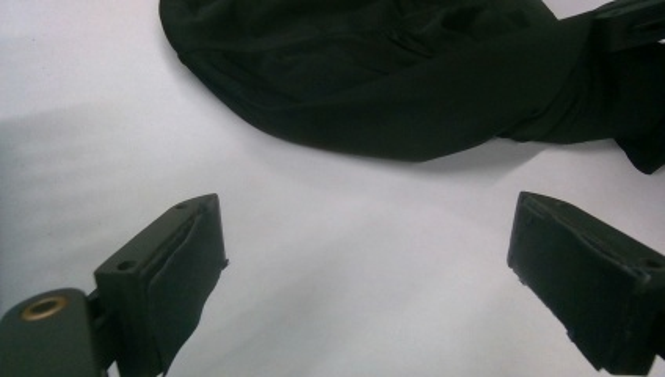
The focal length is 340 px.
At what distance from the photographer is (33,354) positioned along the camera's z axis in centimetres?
5.0

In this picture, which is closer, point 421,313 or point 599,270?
point 599,270

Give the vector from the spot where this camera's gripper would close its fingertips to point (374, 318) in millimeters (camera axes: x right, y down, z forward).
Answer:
(8, 48, 31)

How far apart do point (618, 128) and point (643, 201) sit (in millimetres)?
50

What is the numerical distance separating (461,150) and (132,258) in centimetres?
18.8

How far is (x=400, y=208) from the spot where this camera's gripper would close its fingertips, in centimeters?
7.2

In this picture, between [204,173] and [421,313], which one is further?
[204,173]

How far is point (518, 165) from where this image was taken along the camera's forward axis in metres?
0.213

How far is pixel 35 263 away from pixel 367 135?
0.166 metres

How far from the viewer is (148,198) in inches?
6.34

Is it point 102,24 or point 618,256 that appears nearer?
point 618,256

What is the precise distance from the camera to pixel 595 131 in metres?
0.225

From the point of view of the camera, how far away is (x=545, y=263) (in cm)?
8.1

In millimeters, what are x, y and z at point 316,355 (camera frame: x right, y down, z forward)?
(-7, 65, 133)

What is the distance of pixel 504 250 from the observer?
175 mm

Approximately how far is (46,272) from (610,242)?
0.186 m

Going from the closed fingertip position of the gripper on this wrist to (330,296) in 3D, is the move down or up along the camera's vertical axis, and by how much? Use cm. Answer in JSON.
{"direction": "down", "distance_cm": 3.9}

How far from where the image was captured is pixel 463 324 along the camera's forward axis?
0.149 m

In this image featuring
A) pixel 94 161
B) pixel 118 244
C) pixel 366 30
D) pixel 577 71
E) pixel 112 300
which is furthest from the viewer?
pixel 366 30

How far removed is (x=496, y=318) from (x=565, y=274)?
9.0 centimetres

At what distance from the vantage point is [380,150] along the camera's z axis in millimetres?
198

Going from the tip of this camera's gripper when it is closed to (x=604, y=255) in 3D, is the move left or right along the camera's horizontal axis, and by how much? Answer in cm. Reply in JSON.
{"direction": "right", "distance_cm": 4.4}

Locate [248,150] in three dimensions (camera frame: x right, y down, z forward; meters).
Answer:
(-0.046, -0.021, 0.187)

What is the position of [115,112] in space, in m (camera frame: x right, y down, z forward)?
(-0.121, -0.043, 0.189)

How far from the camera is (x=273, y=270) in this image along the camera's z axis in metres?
0.150

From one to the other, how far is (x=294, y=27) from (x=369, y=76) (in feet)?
0.232

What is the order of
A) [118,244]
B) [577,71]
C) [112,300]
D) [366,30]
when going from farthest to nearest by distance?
1. [366,30]
2. [577,71]
3. [118,244]
4. [112,300]
